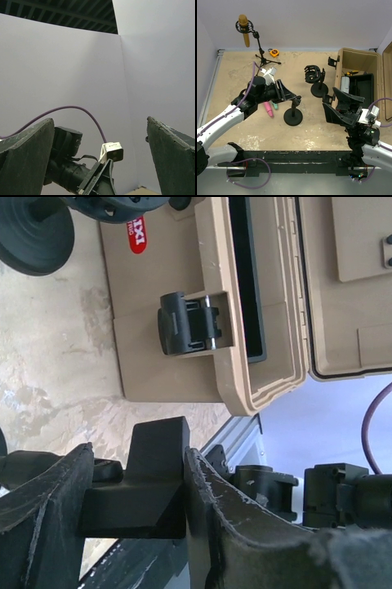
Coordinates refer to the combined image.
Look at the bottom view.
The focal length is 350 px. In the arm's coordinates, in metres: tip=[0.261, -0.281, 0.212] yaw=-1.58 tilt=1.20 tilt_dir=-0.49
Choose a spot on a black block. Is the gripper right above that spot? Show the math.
Black block: pixel (157, 442)
Going straight down, the gripper lands at: (128, 453)
Gap right in the picture ~ 0.014 m
Gap up in the picture ~ 0.004 m
Picture right, in the arm's axes = (cos(yaw), sin(yaw)) = (cos(-1.58), sin(-1.58)) = (-0.009, -1.000)
Picture up, in the arm's axes = (-sin(yaw), cos(yaw)) = (1.000, -0.009)
Move = gap right * picture right + gap up * picture up = 0.014 * (-0.009, -1.000) + 0.004 * (1.000, -0.009) = (0.004, -0.014) m
Goal = tip + move = (0.261, -0.281) + (0.004, -0.014) = (0.265, -0.295) m
Length of the move = sqrt(0.004**2 + (-0.014)**2) = 0.015 m
Lined up (within 0.02 m)? 0.015 < 0.02, so yes
